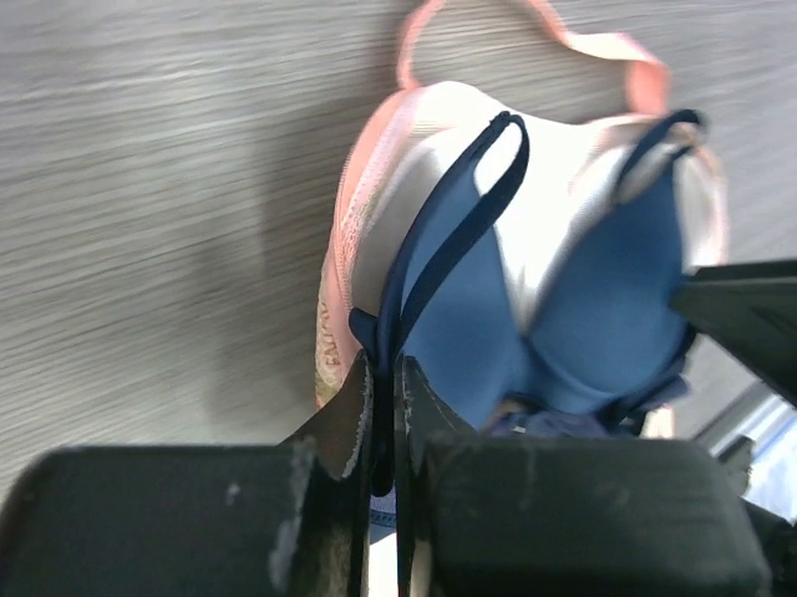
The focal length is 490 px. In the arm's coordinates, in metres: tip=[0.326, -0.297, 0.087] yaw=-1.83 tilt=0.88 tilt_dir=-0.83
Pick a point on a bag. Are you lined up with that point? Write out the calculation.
Bag: pixel (588, 171)
Where the gripper would land if it went straight down: (343, 340)
Gap right in the picture ≈ 0.144 m
Gap up in the picture ≈ 0.067 m
Picture right, in the arm's axes = (cos(yaw), sin(yaw)) = (cos(-1.83), sin(-1.83)) = (-0.256, -0.967)
Picture up, in the arm's axes = (-sin(yaw), cos(yaw)) = (0.967, -0.256)
Move = gap right · picture right + gap up · picture up = 0.144 · (-0.256, -0.967) + 0.067 · (0.967, -0.256) = (0.028, -0.156) m
Target = tip + move = (0.326, -0.297) + (0.028, -0.156) = (0.354, -0.453) m
Length of the move = √(0.028² + (-0.156)²) = 0.158 m
Lined up (within 0.02 m)? 0.158 ≥ 0.02, so no
